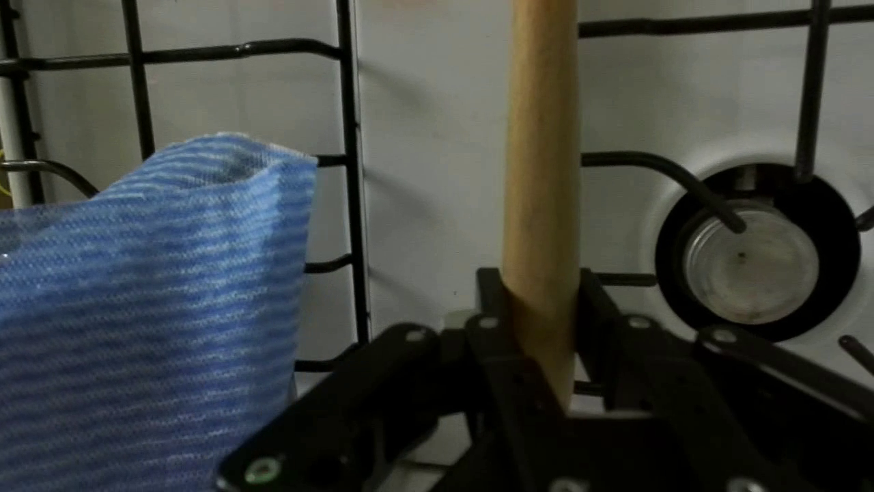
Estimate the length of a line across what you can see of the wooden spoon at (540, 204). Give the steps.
Physical span ≈ 2.2 cm
Endpoints: (504, 204), (579, 205)
Span in the image = √((579 − 504)² + (205 − 204)²) = 75 px
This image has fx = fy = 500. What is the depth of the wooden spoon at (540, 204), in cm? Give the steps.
Distance from the camera = focal length × physical span ÷ span in the image = 500 × 2.2 ÷ 75 = 14.7 cm
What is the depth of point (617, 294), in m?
0.293
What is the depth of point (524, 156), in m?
0.147
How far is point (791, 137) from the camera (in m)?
0.261
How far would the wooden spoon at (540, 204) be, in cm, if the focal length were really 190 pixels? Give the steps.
Distance from the camera = focal length × physical span ÷ span in the image = 190 × 2.2 ÷ 75 = 5.6 cm
